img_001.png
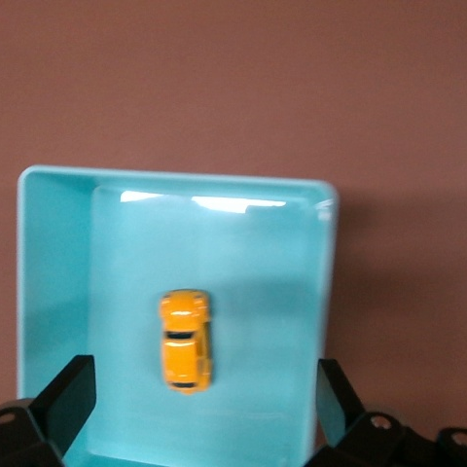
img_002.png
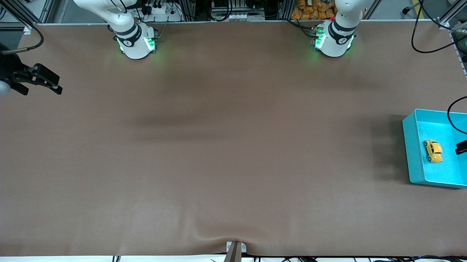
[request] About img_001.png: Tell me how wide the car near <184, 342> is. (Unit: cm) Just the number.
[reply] 5
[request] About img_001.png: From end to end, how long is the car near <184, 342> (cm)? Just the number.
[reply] 10
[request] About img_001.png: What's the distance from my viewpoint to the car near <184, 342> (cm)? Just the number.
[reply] 36
